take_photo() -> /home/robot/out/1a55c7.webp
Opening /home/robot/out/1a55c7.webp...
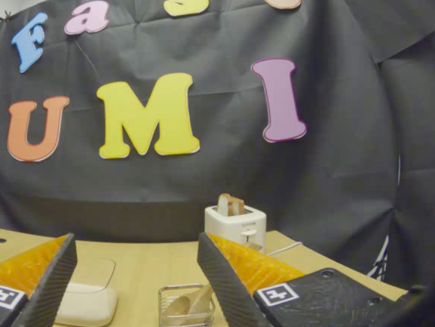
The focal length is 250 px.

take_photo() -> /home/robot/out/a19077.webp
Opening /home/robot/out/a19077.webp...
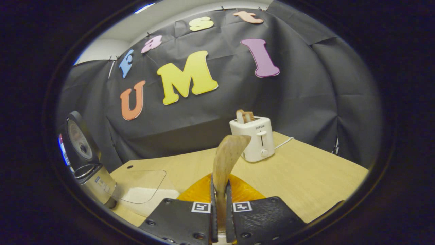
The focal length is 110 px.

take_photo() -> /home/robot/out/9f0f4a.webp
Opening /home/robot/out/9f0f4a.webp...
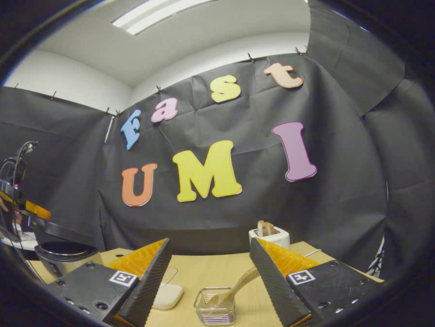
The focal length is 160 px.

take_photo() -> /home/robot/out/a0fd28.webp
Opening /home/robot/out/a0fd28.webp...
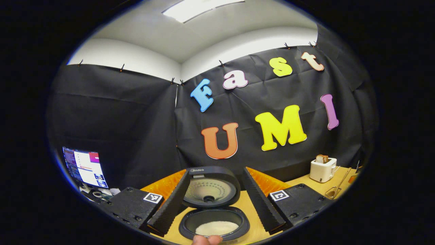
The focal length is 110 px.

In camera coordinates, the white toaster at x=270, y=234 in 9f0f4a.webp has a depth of 19.5 inches.
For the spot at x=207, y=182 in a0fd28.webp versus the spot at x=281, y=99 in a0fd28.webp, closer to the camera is the spot at x=207, y=182 in a0fd28.webp.
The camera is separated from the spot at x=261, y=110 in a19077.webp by 21.4 inches.
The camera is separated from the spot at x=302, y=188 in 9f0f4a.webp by 24.5 inches.
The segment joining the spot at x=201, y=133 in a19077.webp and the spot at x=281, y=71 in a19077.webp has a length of 23.9 inches.
